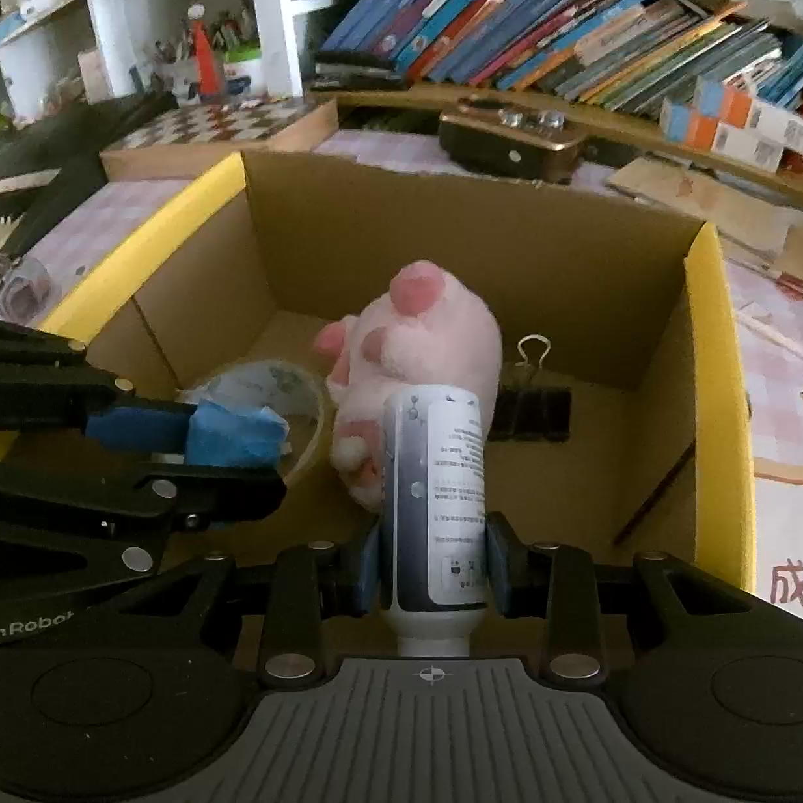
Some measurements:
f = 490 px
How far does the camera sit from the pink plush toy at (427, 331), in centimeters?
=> It's roughly 18.6 centimeters from the lens.
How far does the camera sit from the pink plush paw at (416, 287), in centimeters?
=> It's roughly 18.5 centimeters from the lens.
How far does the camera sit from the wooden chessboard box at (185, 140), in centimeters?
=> It's roughly 42.4 centimeters from the lens.
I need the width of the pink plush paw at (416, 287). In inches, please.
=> Just about 0.9 inches.
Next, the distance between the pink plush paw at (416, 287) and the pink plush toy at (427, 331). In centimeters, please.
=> Around 1.8 centimeters.
